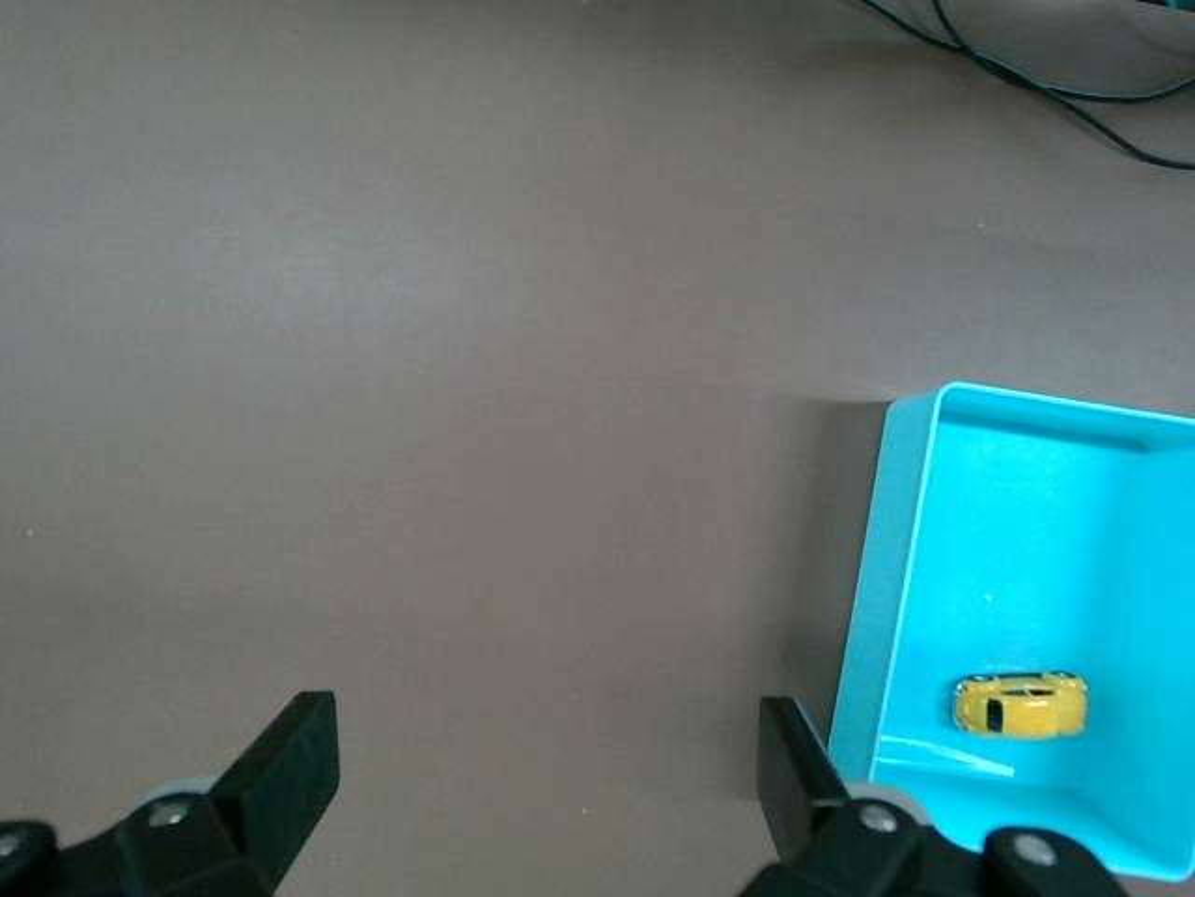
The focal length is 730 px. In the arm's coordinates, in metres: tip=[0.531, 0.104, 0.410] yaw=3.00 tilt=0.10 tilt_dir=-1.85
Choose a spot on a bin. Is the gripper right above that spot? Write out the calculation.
Bin: pixel (897, 559)
Going straight down, the gripper lands at: (577, 515)
Offset right in the picture ≈ 0.229 m
Offset up in the picture ≈ -0.028 m
Picture right, in the arm's axes = (cos(yaw), sin(yaw)) = (cos(3.00), sin(3.00)) = (-0.990, 0.141)
Picture up, in the arm's axes = (-sin(yaw), cos(yaw)) = (-0.141, -0.990)
Move = offset right × picture right + offset up × picture up = 0.229 × (-0.990, 0.141) + (-0.028) × (-0.141, -0.990) = (-0.223, 0.060) m
Goal = tip + move = (0.531, 0.104) + (-0.223, 0.060) = (0.308, 0.164) m
Distance to move = √((-0.223)² + 0.060²) = 0.231 m
Lined up (within 0.02 m)? 0.231 ≥ 0.02, so no
